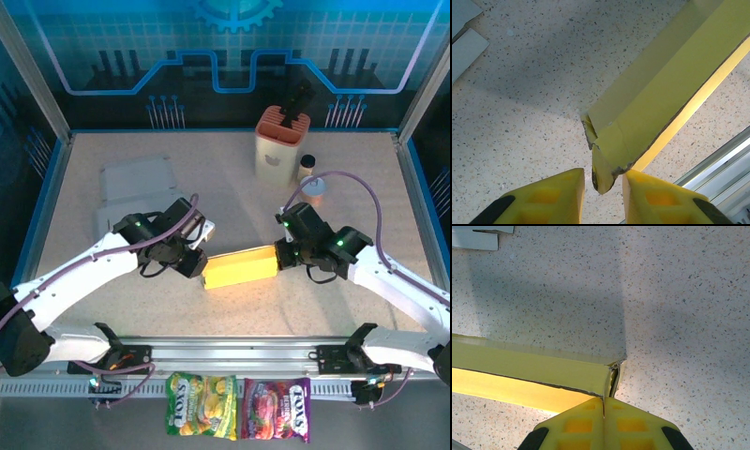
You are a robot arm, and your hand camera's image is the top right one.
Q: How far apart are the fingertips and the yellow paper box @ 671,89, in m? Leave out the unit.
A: 0.056
